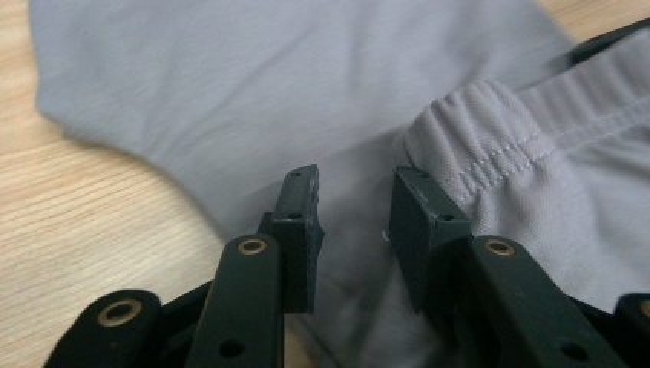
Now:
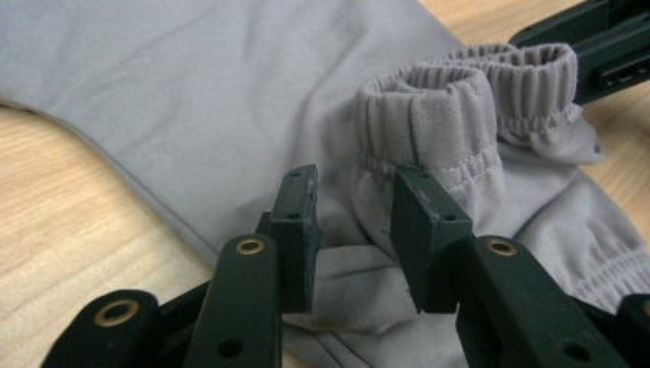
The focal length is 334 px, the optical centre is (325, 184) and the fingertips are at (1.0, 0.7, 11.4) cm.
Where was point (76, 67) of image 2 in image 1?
[177, 109]
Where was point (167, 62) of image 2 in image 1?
[270, 100]
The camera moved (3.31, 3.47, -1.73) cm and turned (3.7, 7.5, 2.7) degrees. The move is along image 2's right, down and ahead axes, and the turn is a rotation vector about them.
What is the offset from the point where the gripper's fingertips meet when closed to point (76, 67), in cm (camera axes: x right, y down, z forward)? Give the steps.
Match in image 1: (177, 109)
Lens distortion: small
With the camera's turn undone = (177, 109) rotated by (-3.7, -7.5, -2.7) degrees = (120, 135)
Shift in y = 135 - 67 = 68 px
Pixels from centre = 135 - 184 = -49 px
Depth = (focal length * move down - pixels from centre * move ahead) / shift = (334 * 3.47 - (-49) * (-1.73)) / 68 = (1158.98 - 84.77) / 68 = 1074.21 / 68 = 15.8 cm
Right of the camera = (x - centre x) * depth / focal length = (76 - 325) * 15.8 / 334 = -11.8 cm
Down from the camera = (y - centre y) * depth / focal length = (67 - 184) * 15.8 / 334 = -5.5 cm
From the fingertips = (right, down, depth) - fingertips = (-11.8, -5.5, 15.8) - (1.0, 0.7, 11.4) = (-12.8, -6.2, 4.4) cm
Would closing now pinch that exact spot? no
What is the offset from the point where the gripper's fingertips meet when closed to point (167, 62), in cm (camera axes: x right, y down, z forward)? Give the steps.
Match in image 1: (270, 100)
Lens distortion: small
With the camera's turn undone = (270, 100) rotated by (-3.7, -7.5, -2.7) degrees = (221, 124)
Shift in y = 124 - 62 = 62 px
Pixels from centre = 124 - 184 = -60 px
Depth = (focal length * move down - pixels from centre * move ahead) / shift = (334 * 3.47 - (-60) * (-1.73)) / 62 = (1158.98 - 103.8) / 62 = 1055.18 / 62 = 17.0 cm
Right of the camera = (x - centre x) * depth / focal length = (167 - 325) * 17.0 / 334 = -8.0 cm
Down from the camera = (y - centre y) * depth / focal length = (62 - 184) * 17.0 / 334 = -6.2 cm
From the fingertips = (right, down, depth) - fingertips = (-8.0, -6.2, 17.0) - (1.0, 0.7, 11.4) = (-9.0, -6.9, 5.6) cm
Would closing now pinch that exact spot? no
